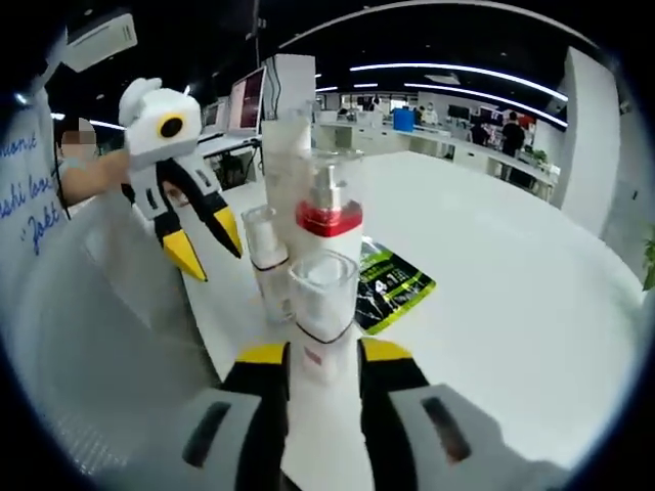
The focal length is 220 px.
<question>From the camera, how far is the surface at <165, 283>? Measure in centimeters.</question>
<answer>Roughly 25.8 centimeters.</answer>
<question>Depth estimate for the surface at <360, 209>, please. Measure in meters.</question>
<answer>Close to 0.138 meters.</answer>
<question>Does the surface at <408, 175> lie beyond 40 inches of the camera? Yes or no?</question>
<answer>No</answer>
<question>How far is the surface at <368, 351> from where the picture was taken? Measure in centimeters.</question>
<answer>It's 9.2 centimeters away.</answer>
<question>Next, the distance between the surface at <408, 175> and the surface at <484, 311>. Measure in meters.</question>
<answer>They're about 0.540 meters apart.</answer>
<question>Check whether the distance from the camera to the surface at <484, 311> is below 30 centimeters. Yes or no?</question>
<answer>Yes</answer>
